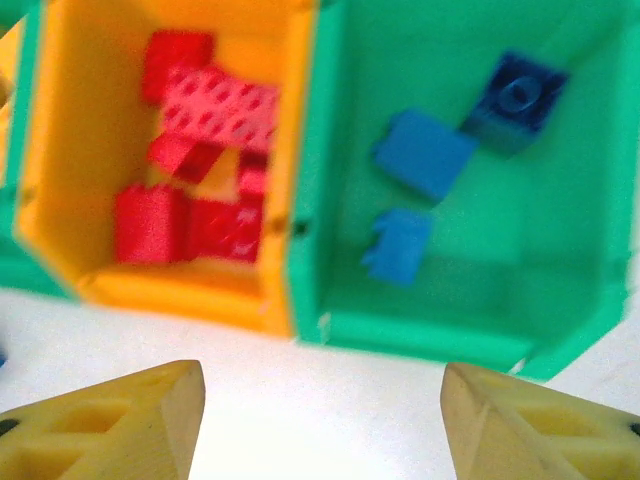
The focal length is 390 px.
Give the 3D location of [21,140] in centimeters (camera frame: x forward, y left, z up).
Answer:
(17.1, 13.0, 4.4)

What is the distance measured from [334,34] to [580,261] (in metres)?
0.127

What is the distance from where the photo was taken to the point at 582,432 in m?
0.067

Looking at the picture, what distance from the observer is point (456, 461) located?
0.086 m

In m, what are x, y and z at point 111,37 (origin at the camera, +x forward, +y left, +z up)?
(0.195, 0.104, 0.102)

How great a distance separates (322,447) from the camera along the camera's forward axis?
0.227 m

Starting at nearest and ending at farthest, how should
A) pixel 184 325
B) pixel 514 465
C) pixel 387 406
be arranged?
pixel 514 465
pixel 387 406
pixel 184 325

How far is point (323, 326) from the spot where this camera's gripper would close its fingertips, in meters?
0.088

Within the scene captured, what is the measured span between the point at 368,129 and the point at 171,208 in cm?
11.6

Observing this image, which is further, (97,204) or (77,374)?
(77,374)

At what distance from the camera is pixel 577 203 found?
6.09 inches

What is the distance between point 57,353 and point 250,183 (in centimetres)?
17.7

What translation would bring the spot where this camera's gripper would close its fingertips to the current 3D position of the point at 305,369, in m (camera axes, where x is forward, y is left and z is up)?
(0.136, 0.009, -0.042)

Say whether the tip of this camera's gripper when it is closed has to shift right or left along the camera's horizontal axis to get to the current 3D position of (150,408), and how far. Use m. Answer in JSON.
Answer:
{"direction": "left", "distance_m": 0.031}

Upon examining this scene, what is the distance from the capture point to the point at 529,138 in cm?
17.3

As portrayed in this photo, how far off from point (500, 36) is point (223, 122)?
14.9cm

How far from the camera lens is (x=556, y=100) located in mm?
168

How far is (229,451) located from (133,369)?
7.9 cm

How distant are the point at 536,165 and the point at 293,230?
13.3cm

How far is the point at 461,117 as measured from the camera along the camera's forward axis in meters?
0.214

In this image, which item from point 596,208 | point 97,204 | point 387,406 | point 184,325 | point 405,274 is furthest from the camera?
point 184,325

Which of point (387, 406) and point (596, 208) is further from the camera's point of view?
point (387, 406)

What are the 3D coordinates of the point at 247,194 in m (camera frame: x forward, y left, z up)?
(0.211, 0.038, 0.024)

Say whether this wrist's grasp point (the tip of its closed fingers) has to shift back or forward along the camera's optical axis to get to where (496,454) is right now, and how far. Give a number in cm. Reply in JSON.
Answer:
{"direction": "back", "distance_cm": 2.7}

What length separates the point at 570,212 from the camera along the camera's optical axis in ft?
0.522

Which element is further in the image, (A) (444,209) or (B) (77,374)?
(B) (77,374)

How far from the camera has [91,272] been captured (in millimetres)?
202
